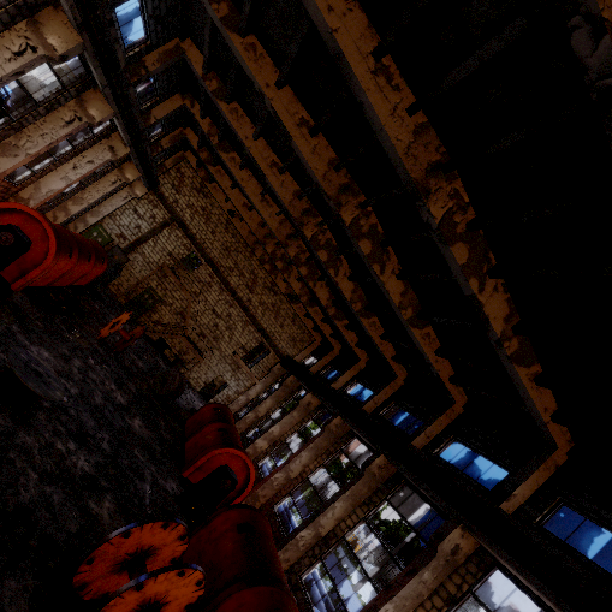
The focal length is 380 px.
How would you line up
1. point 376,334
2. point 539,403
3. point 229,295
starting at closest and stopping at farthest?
point 539,403 < point 376,334 < point 229,295

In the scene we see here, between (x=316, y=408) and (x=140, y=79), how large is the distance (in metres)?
18.1

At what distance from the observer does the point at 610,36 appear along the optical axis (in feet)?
15.2

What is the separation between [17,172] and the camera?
19.6 m

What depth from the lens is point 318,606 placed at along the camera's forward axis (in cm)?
1502

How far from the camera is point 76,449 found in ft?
30.9

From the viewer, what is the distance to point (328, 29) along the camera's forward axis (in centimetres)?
836

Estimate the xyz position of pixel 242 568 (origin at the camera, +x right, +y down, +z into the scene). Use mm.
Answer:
(-1455, 6008, 8375)

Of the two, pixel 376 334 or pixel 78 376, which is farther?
pixel 376 334

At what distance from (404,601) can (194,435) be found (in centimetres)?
1097

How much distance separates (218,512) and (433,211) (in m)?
9.91

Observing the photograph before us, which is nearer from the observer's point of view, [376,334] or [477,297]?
[477,297]

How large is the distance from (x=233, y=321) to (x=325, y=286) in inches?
416

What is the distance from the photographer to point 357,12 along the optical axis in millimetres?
8451

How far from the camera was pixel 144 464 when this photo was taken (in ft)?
39.9

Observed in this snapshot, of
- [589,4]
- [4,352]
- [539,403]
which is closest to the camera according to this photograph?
[589,4]

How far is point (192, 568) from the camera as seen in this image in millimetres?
5914

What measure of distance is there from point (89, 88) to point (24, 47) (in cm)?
460

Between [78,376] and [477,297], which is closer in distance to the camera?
[477,297]

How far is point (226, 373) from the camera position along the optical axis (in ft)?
100

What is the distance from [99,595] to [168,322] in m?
24.0

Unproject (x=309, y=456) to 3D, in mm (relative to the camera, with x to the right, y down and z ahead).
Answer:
(186, 7388, 18338)

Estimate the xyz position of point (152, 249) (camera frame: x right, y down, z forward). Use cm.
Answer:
(-1128, -407, 2858)
